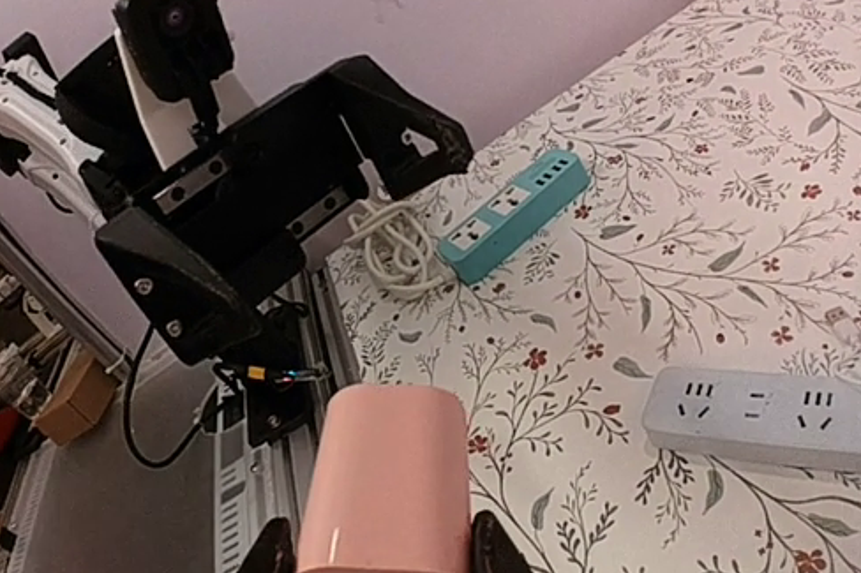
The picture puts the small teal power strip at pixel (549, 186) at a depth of 53 cm.
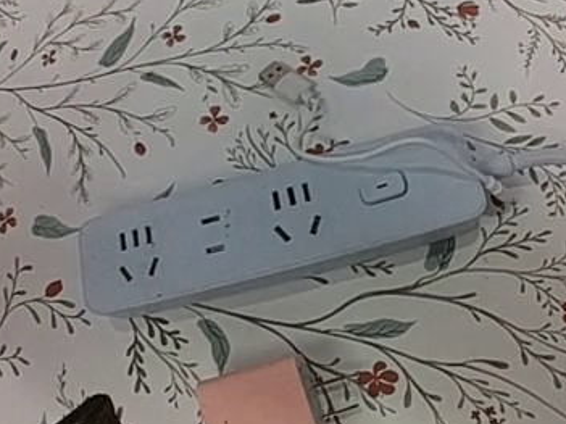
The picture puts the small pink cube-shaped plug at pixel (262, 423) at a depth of 18 cm.
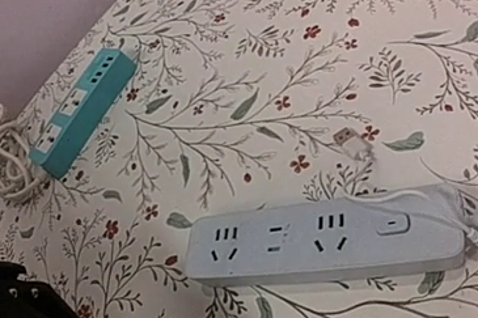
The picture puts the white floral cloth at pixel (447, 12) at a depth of 31 cm.
